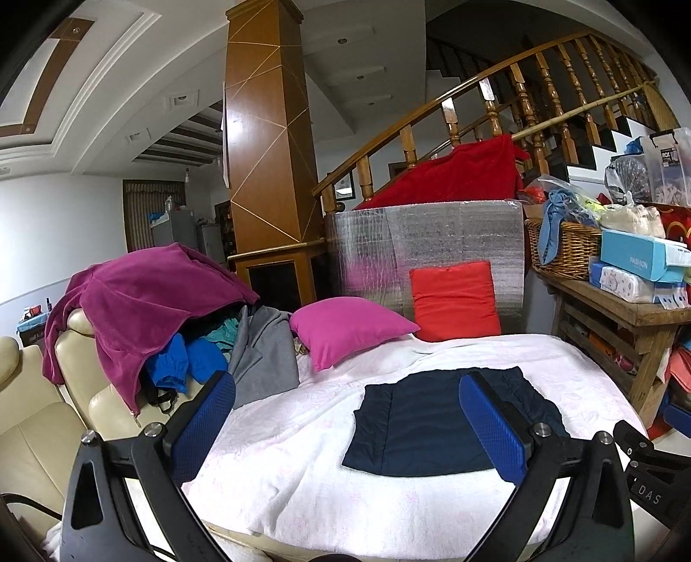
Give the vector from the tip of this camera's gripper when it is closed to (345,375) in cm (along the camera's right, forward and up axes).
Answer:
(0.3, 77.3, -24.1)

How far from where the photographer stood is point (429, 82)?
8.888 ft

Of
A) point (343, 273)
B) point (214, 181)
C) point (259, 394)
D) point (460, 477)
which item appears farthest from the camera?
point (214, 181)

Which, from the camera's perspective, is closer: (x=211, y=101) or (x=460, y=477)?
(x=460, y=477)

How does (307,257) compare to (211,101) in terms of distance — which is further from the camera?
(211,101)

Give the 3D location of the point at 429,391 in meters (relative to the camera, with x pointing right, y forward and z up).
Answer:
(0.211, 0.611, -0.236)

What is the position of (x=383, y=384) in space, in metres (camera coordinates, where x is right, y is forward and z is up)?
(0.106, 0.703, -0.243)

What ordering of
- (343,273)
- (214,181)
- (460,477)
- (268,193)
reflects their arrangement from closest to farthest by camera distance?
1. (460,477)
2. (268,193)
3. (343,273)
4. (214,181)

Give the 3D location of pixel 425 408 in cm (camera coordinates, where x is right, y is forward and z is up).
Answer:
(18.6, 55.4, -25.7)

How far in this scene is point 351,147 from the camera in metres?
4.08

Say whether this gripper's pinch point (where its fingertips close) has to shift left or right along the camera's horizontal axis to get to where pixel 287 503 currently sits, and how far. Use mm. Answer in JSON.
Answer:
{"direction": "left", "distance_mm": 114}

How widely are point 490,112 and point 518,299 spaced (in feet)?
3.38

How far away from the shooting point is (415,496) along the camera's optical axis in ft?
1.26

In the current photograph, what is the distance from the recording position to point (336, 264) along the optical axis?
1378 millimetres

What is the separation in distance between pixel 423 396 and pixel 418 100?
14.518 ft

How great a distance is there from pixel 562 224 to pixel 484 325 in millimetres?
546

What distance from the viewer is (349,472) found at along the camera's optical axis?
18.54 inches

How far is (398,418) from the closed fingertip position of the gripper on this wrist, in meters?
0.50

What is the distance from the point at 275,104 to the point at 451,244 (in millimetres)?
1125

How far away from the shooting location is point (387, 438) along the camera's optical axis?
1.626 feet

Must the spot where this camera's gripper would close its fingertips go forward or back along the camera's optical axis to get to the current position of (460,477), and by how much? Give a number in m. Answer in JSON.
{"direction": "forward", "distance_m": 0.267}

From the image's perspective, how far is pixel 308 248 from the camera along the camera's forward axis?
121.0cm

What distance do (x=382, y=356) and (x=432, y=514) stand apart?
0.61 m

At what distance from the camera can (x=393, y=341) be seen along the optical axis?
37.96 inches

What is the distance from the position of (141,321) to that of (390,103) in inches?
175.23

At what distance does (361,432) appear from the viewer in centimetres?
52.5
